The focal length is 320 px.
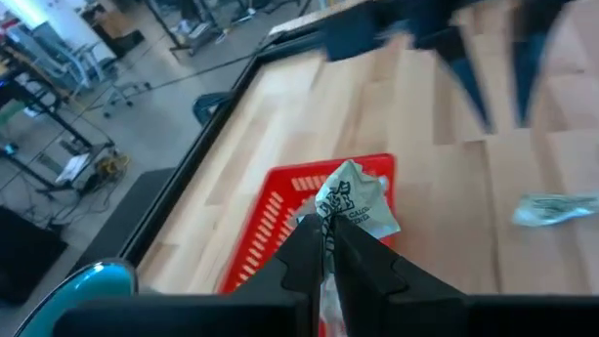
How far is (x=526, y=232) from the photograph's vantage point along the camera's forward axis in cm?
21.0

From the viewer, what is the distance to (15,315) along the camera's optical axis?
189.8 cm

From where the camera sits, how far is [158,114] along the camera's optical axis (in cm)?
324.5

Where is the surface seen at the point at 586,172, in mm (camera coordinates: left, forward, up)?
(-201, 220, -3)

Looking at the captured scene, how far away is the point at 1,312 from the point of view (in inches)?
78.37

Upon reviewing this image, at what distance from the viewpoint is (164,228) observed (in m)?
0.393

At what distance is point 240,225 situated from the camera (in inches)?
13.30

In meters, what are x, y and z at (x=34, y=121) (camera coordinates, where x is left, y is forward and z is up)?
(2.887, 3.406, 0.510)

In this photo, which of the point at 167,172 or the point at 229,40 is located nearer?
the point at 167,172

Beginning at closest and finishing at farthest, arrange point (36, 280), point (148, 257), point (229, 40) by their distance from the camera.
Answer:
point (148, 257), point (36, 280), point (229, 40)

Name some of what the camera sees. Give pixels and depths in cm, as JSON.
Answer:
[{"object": "red basket", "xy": [275, 215], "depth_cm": 27.4}]

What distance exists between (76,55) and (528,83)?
4.524 m

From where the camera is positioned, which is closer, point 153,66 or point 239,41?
point 239,41

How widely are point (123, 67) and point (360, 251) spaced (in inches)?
196.32

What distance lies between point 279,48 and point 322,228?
55.4 cm

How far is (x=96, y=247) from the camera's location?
6.675ft

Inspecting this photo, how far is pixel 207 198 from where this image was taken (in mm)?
396
